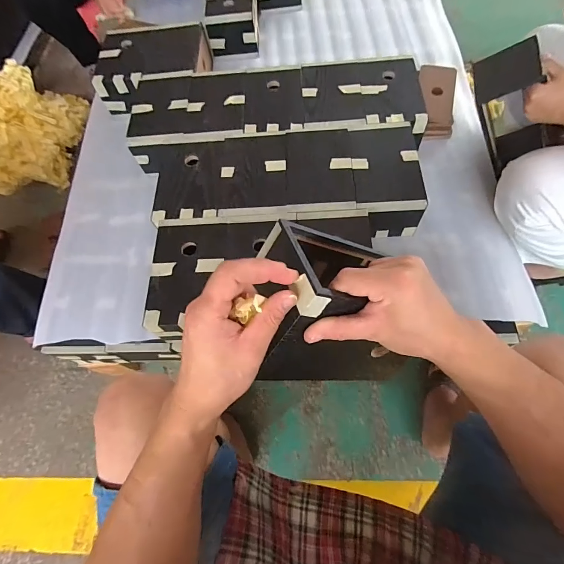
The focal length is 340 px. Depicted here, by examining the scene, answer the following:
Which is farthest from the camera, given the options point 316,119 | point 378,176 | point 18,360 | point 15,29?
point 15,29

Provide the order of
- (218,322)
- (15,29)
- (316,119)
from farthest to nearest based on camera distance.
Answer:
(15,29) → (316,119) → (218,322)

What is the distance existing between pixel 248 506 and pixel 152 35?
1177 mm

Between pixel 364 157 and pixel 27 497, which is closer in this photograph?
pixel 364 157

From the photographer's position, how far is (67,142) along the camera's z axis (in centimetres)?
124.0

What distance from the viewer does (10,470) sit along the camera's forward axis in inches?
34.93

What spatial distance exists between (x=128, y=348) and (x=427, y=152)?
83.3 centimetres

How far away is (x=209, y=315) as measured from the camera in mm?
271

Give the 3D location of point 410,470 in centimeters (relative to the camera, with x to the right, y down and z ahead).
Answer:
(30.4, 44.4, 78.7)

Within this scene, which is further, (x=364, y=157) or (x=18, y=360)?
(x=18, y=360)

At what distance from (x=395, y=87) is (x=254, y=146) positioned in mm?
360

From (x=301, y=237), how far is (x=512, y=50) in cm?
69.6

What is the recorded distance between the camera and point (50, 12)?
4.360 ft

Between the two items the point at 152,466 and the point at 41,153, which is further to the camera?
the point at 41,153

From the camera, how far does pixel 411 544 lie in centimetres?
39.9

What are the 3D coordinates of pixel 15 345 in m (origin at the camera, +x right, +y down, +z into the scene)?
(-0.760, 0.184, 0.995)

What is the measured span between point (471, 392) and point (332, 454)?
1.972 ft

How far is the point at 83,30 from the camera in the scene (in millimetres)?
1377

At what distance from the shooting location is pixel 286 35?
1.113 metres

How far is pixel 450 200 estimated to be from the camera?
0.762 metres

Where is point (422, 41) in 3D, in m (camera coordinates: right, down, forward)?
(0.436, -0.745, 1.045)

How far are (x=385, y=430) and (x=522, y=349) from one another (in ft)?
1.658

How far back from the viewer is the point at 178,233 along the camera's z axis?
66.3 centimetres
